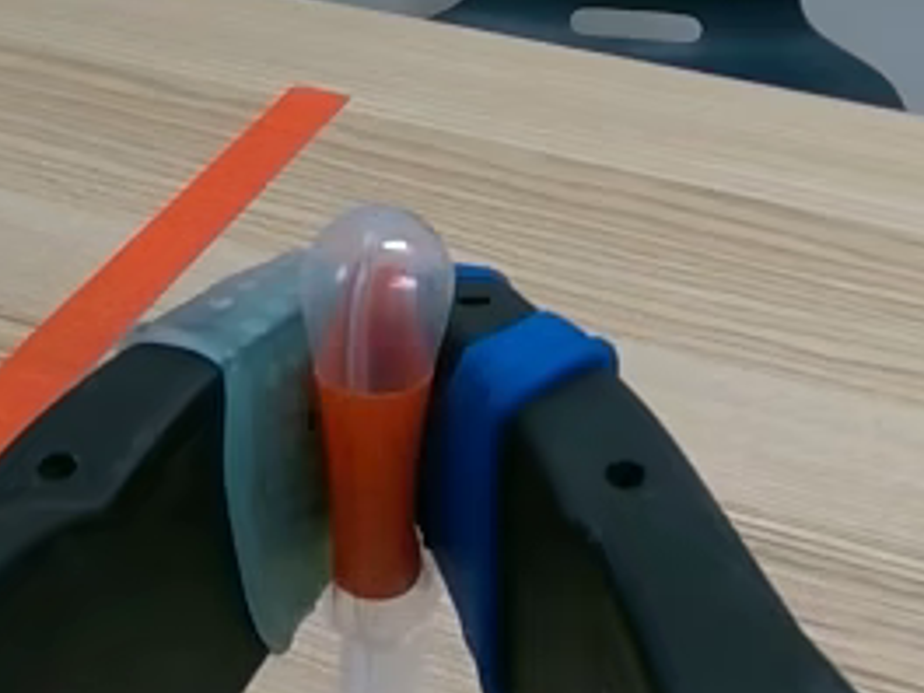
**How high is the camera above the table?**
8.2in.

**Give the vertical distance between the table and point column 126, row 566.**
5.6in.

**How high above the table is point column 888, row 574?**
0.0in.

